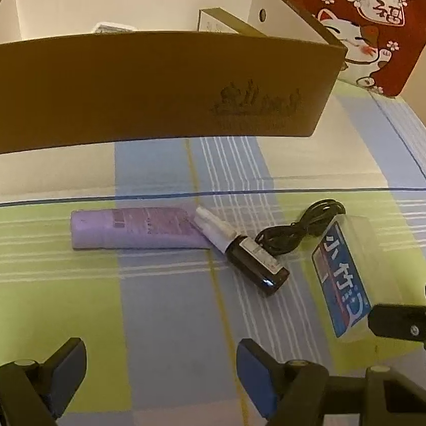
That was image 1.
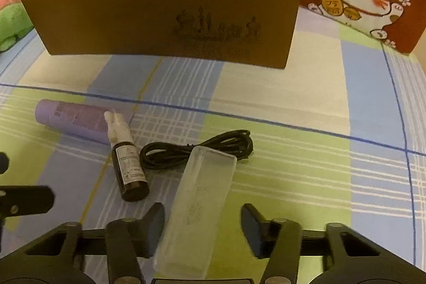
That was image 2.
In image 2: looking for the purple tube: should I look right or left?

Left

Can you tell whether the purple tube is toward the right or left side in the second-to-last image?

Left

